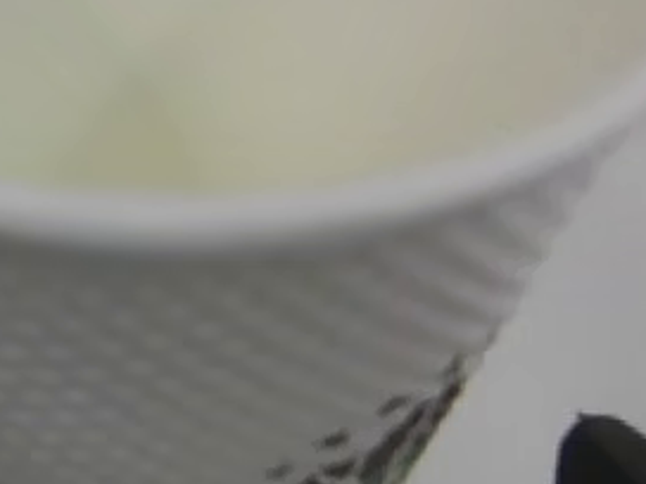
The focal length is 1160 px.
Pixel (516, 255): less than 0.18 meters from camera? yes
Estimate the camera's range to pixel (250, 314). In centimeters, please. ~7.1 centimeters
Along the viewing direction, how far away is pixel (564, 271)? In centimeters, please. ~21.8 centimeters
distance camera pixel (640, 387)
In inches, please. ~8.0 inches
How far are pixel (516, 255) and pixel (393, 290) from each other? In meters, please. ~0.013 meters
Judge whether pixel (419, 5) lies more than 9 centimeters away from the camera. yes
